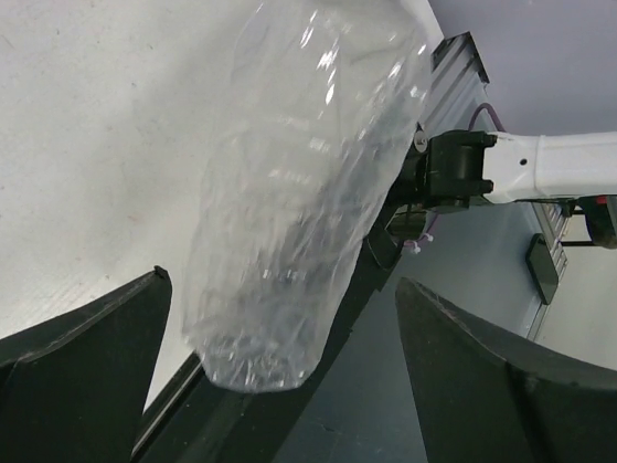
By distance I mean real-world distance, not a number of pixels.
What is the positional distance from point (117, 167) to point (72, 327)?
0.291 meters

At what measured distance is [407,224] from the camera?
0.572m

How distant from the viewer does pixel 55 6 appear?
321mm

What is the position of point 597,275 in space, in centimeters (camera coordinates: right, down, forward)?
(103.0, 15.7, 155.9)

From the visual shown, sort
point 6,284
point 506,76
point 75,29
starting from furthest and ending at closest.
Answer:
point 506,76
point 75,29
point 6,284

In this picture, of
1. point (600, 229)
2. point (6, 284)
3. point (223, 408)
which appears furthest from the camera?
point (600, 229)

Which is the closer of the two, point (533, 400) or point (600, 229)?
point (533, 400)

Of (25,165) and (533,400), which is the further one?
(25,165)

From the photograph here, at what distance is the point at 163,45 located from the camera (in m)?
0.376

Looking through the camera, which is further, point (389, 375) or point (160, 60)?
point (389, 375)

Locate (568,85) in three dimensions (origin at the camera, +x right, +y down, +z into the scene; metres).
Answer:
(0.391, -0.218, 0.657)

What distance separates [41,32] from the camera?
1.035 ft

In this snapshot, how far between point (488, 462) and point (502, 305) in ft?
2.573

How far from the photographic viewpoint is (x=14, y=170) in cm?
30.6

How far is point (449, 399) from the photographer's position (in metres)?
0.099

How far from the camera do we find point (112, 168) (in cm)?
35.1

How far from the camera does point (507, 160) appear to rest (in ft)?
1.390

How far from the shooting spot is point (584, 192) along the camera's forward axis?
1.308 feet

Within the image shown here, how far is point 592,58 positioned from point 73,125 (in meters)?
0.665

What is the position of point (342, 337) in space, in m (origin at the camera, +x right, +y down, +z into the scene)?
(0.041, 0.128, 0.524)

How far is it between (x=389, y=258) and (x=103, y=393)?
49.7cm

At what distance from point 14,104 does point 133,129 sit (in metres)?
0.085

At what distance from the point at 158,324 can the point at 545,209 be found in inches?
36.69
